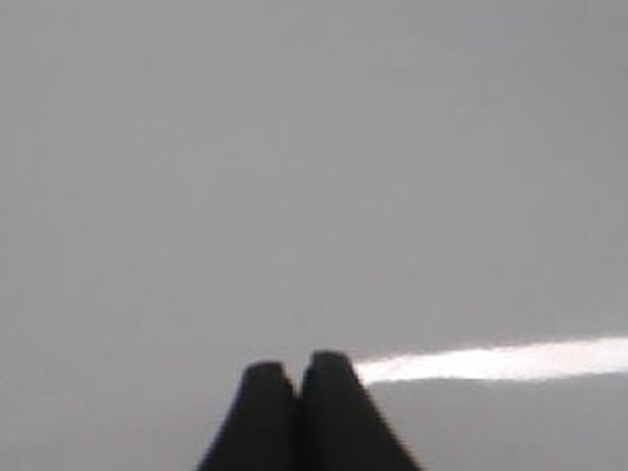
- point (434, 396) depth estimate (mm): 262
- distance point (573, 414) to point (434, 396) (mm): 35
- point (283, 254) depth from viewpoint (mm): 271
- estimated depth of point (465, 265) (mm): 264
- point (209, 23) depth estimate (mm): 281
